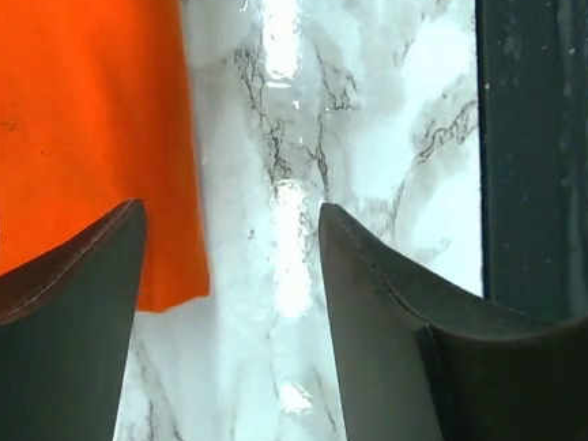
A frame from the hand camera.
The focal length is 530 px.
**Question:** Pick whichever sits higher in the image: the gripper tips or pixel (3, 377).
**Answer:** The gripper tips.

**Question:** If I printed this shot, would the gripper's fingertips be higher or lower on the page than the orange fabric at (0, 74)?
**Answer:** Lower.

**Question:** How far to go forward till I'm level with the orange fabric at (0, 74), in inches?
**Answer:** Approximately 2.1 inches.

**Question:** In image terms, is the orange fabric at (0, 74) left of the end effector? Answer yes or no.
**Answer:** Yes

